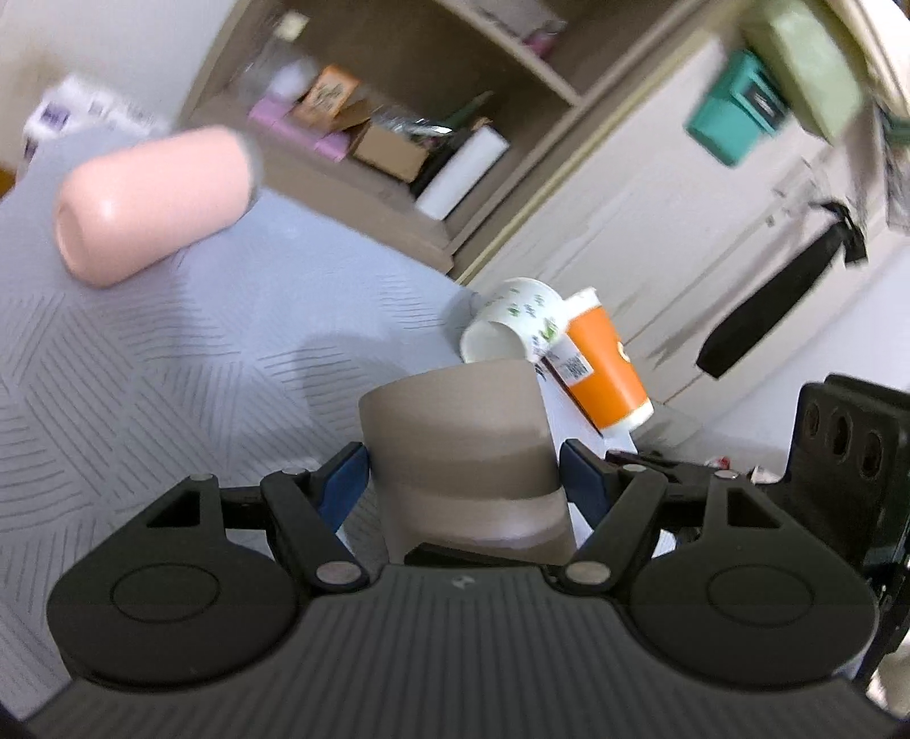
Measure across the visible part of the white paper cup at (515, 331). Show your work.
Actual size ≈ 5.8 cm
Opposite edges: (484, 306), (545, 354)
Apparent size = √((545 - 484)² + (354 - 306)²) = 78 px
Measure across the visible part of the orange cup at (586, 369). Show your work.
Actual size ≈ 6.6 cm
Opposite edges: (563, 382), (624, 351)
Apparent size = √((624 - 563)² + (382 - 351)²) = 68 px
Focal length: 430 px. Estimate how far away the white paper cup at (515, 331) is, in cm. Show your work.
Distance from the camera = focal length × actual size / apparent size = 430 × 5.8 / 78 = 32.0 cm
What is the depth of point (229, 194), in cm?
19.0
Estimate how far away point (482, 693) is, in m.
0.037
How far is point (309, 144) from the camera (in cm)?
57.4
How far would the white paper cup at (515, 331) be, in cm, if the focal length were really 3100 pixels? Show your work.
Distance from the camera = focal length × actual size / apparent size = 3100 × 5.8 / 78 = 230.5 cm
